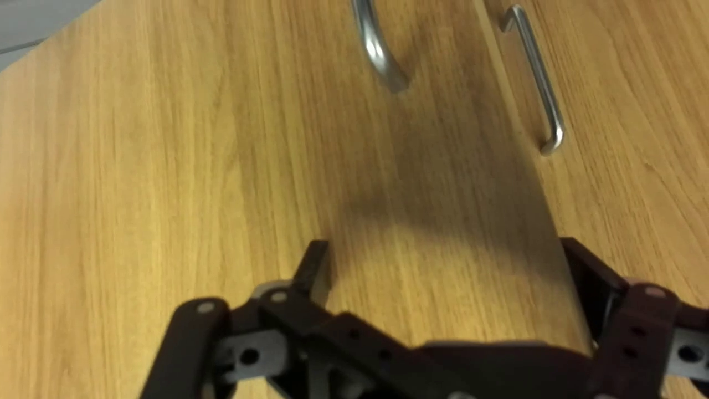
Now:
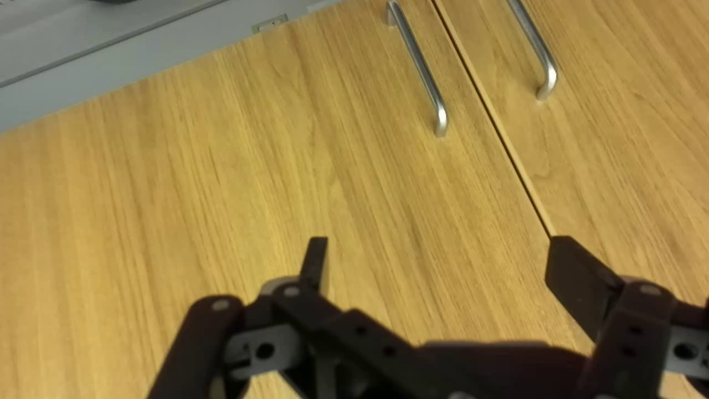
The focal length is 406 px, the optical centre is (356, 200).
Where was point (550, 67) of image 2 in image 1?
[558, 125]
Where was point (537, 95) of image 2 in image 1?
[541, 150]
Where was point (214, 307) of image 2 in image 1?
on the gripper
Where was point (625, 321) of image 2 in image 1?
on the gripper
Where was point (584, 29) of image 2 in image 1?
[604, 86]
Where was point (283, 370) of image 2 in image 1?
on the gripper
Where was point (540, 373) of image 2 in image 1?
on the gripper
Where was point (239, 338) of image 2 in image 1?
on the gripper
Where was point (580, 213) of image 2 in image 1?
hidden
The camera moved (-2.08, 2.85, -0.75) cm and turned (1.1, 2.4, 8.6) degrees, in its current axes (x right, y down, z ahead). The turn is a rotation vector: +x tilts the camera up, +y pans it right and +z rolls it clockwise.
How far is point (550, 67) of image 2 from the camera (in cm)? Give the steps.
Same point in image 1: (558, 125)
Lens distortion: small
With the camera's turn undone = (558, 125) rotated by (-1.1, -2.4, -8.6) degrees = (524, 107)
Shift in y = 107 - 67 = 40 px
Pixels from centre = 107 - 200 = -93 px
Depth = (focal length · move down - pixels from centre · move ahead) / shift = (406 · 2.85 - (-93) · (-0.75)) / 40 = (1157.1 - 69.75) / 40 = 1087.35 / 40 = 27.2 cm
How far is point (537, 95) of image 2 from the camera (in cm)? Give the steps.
Same point in image 1: (541, 150)
Lens distortion: small
With the camera's turn undone = (541, 150) rotated by (-1.1, -2.4, -8.6) degrees = (512, 133)
Shift in y = 133 - 95 = 38 px
Pixels from centre = 133 - 200 = -67 px
Depth = (focal length · move down - pixels from centre · move ahead) / shift = (406 · 2.85 - (-67) · (-0.75)) / 38 = (1157.1 - 50.25) / 38 = 1106.85 / 38 = 29.1 cm
